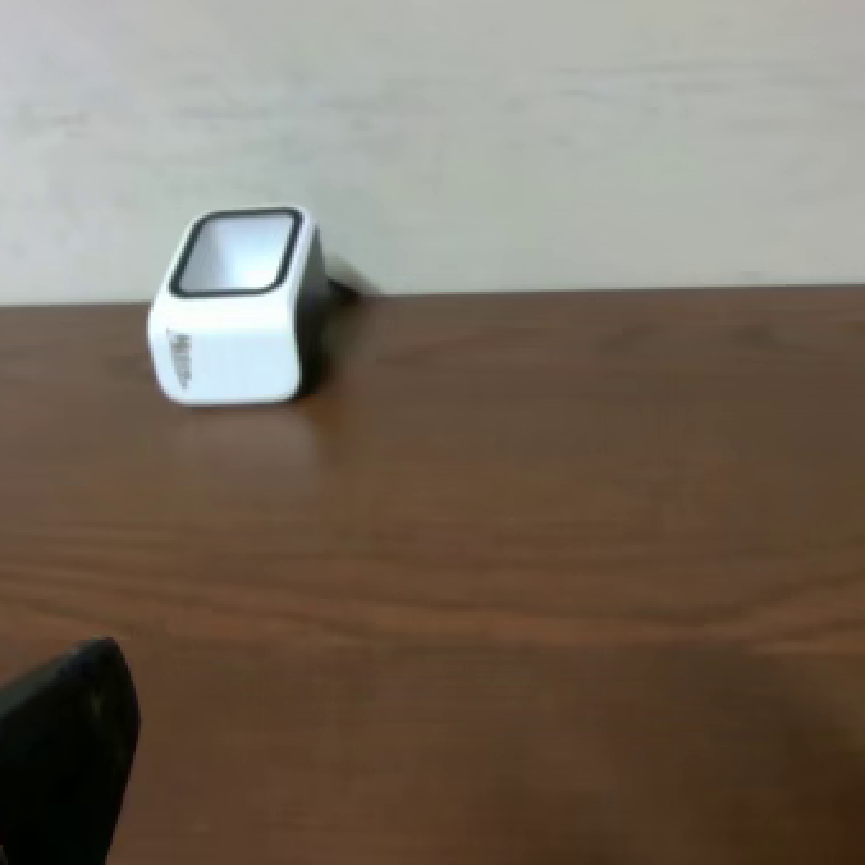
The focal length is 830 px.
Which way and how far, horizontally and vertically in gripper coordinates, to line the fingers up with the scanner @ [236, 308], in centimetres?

The gripper should go 17.4 centimetres to the left and 7.9 centimetres down.

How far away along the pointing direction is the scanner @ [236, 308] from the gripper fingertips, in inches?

Looks like 15.2 inches.

